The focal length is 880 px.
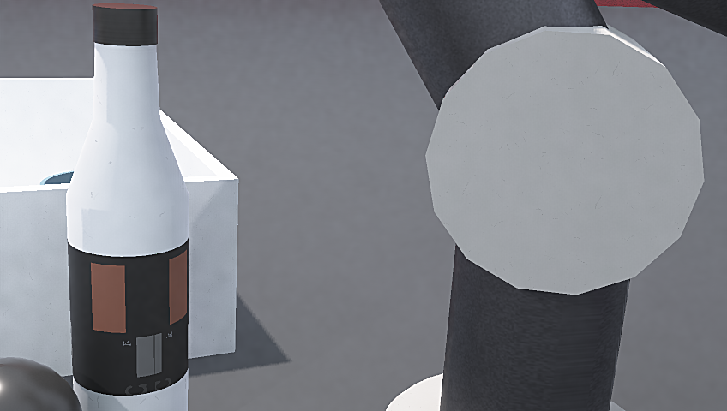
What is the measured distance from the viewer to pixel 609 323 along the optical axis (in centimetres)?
39.3

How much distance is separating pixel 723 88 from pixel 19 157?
163.2cm

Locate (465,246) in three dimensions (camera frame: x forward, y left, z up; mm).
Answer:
(362, -42, -17)

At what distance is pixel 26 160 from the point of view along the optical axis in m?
0.868

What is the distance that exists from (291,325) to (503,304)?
0.271 meters

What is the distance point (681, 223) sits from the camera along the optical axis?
34.3 centimetres

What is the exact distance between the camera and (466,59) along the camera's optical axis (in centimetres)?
36.0

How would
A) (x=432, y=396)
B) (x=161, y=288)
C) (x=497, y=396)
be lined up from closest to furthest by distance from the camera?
1. (x=497, y=396)
2. (x=161, y=288)
3. (x=432, y=396)

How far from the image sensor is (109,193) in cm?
41.5

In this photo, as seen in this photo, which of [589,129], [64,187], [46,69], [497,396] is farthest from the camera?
[46,69]

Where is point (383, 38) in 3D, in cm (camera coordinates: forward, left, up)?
(258.3, -5.9, 49.2)

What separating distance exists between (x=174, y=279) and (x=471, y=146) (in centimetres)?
17.7

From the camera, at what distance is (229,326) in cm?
57.7

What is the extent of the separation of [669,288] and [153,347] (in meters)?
0.480

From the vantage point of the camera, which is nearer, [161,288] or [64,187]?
[161,288]

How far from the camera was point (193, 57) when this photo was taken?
194.6cm

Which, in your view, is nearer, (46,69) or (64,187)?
(64,187)

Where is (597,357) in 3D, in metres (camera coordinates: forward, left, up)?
(0.394, -0.105, -0.068)

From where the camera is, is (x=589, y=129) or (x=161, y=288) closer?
(x=589, y=129)

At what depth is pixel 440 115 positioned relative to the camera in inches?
13.73

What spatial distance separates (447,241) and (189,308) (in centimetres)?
33.2

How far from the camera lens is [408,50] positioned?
1.273 ft

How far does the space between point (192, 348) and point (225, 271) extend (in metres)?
0.056
